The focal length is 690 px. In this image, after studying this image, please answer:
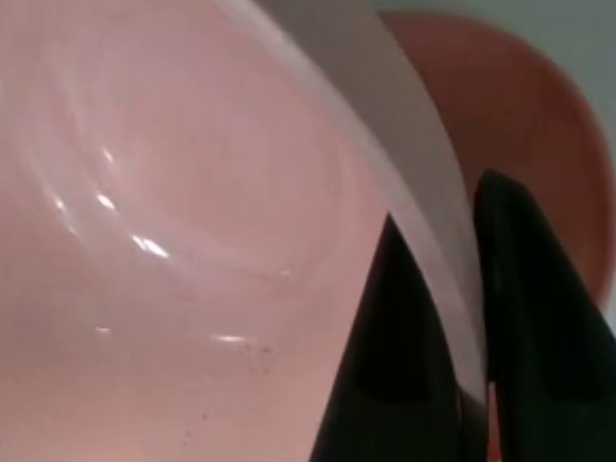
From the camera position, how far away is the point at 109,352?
6.56 inches

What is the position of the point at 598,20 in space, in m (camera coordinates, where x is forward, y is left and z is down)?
(0.192, -0.085, -0.062)

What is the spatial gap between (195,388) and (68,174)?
5.4 centimetres

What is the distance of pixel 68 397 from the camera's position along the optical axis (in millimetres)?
164

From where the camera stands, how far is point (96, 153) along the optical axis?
154 mm

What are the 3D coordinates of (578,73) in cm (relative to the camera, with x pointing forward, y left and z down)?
(18.7, -7.7, -4.5)

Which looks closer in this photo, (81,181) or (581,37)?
(81,181)

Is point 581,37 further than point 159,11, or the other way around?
point 581,37

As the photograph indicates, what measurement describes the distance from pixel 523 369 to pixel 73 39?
0.348 ft

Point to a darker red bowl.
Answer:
(540, 147)

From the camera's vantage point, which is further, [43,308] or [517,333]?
[43,308]

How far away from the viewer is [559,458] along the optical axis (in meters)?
0.07

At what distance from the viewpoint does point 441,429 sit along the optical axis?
2.89 inches

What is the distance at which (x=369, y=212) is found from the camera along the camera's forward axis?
13.3 cm

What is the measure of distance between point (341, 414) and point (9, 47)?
104 millimetres

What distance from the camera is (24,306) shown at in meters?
0.16

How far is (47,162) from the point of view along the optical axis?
155 millimetres

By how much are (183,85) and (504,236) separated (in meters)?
0.07
